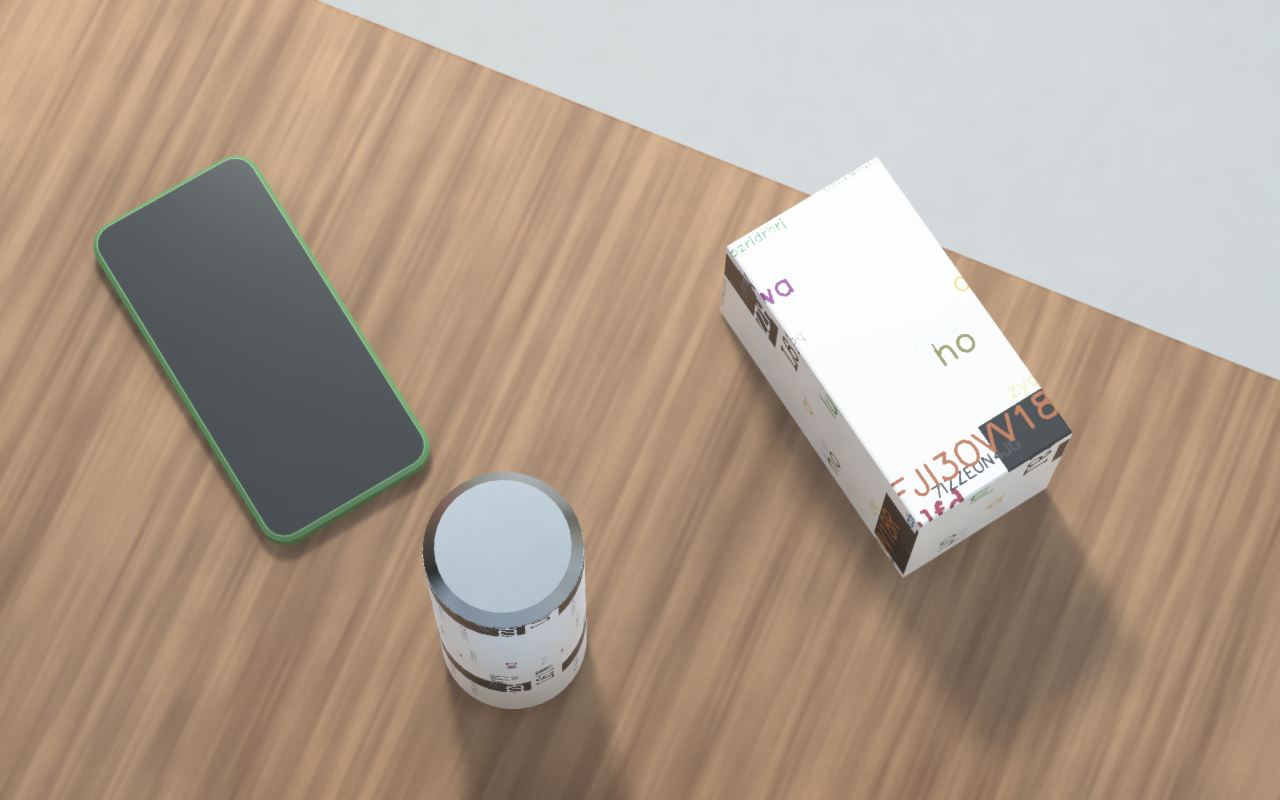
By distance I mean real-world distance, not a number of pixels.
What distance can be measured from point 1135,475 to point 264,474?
1.068ft

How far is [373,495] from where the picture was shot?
3.802ft

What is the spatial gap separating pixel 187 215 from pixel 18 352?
8.2 cm

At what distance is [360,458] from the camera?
1160 millimetres

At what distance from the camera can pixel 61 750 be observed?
1.133 m

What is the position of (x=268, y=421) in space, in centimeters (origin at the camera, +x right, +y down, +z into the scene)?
(-13.9, 0.8, 116.4)

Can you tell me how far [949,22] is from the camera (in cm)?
202.5

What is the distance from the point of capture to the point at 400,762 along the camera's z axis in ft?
3.717

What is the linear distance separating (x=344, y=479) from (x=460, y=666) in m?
0.099

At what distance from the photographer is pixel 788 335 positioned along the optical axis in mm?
1110

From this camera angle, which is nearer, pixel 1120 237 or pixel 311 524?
pixel 311 524

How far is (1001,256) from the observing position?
197.6cm

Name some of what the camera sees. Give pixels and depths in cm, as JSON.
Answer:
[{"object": "can", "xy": [508, 588], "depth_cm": 101.5}]

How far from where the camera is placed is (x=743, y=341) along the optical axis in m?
1.179

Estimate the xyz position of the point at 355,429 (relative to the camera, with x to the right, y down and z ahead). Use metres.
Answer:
(-0.106, 0.011, 1.163)

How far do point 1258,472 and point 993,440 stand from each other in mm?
130

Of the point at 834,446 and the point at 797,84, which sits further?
the point at 797,84

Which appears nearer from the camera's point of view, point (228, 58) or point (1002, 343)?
point (1002, 343)
